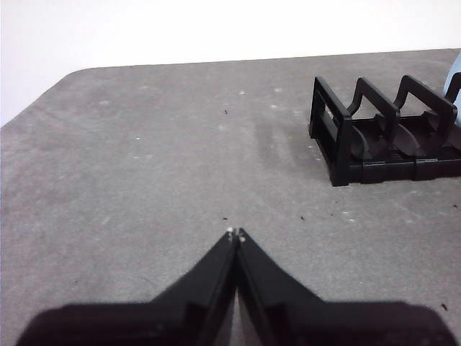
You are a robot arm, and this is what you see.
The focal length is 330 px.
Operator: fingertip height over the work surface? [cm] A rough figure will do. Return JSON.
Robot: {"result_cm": 12}
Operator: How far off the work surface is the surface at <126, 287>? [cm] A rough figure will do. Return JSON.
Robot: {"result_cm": 0}
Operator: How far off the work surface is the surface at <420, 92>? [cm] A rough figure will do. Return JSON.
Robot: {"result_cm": 7}
